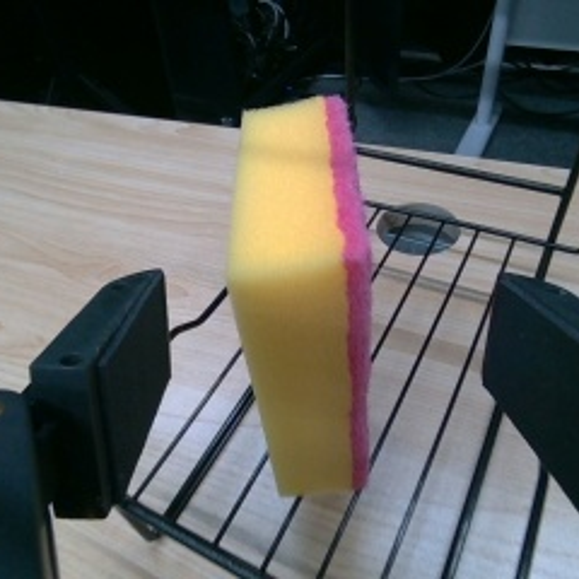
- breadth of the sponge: 0.03 m
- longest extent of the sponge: 0.12 m
